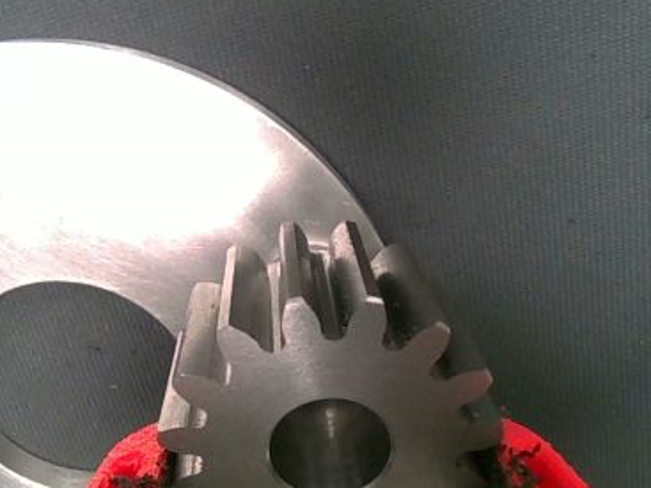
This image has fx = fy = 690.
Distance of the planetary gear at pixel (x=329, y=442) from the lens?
8.8cm
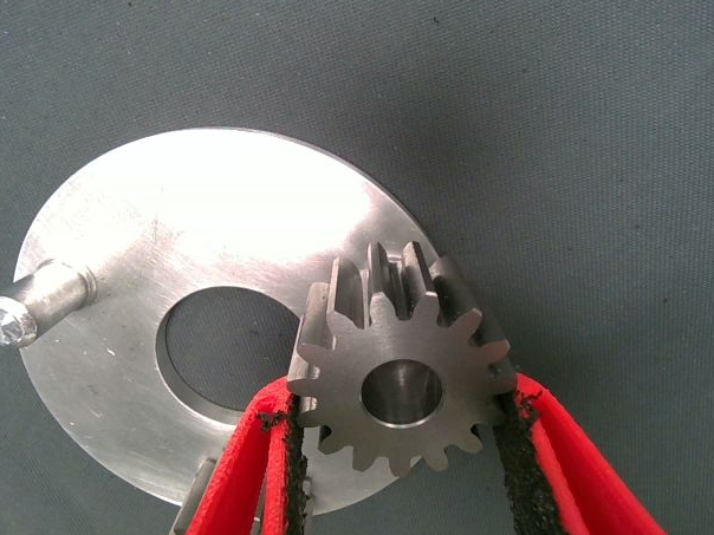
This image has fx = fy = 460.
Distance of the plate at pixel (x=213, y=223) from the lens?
12.1cm
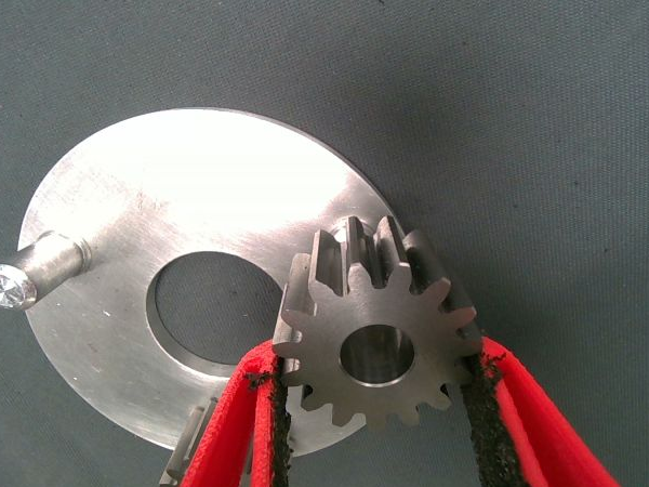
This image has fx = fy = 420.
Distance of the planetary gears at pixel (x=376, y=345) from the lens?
9.0cm
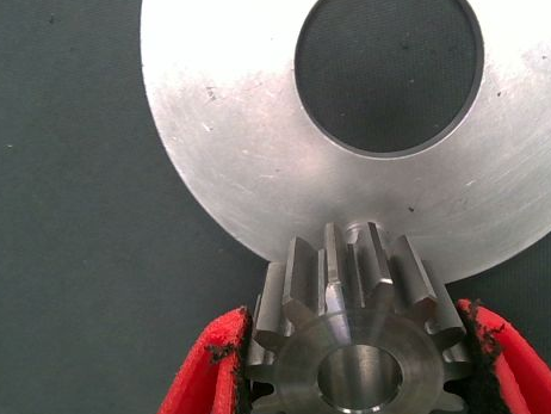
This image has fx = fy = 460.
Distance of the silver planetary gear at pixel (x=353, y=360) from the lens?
8.2cm
